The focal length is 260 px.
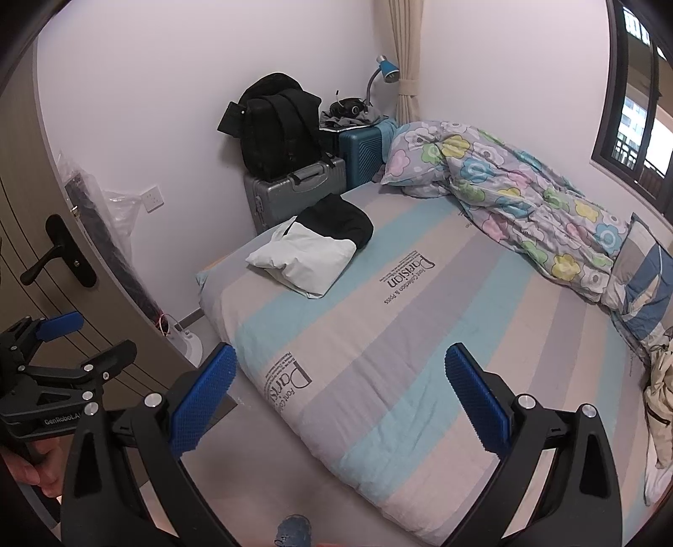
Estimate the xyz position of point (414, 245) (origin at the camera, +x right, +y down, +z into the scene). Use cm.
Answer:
(26.4, -10.3, 92.7)

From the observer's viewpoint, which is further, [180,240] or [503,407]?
[180,240]

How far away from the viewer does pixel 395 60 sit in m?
1.019

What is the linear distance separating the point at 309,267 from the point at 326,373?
0.285 m

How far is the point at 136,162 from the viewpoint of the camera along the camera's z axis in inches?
27.28

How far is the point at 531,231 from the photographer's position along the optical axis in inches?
31.89

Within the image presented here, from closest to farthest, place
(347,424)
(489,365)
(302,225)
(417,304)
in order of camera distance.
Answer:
(347,424)
(489,365)
(417,304)
(302,225)

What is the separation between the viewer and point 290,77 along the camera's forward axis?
875 millimetres

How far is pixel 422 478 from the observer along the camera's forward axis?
0.395m

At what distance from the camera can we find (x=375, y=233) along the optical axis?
968 millimetres

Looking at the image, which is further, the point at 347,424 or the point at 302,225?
the point at 302,225

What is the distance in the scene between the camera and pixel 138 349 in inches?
19.80

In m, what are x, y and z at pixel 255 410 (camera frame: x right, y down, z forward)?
(-0.384, 0.603, 0.979)

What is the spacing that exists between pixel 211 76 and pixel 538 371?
1.516 metres

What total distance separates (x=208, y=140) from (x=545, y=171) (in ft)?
4.826

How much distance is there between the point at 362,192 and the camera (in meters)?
1.199

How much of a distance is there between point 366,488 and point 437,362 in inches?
13.95
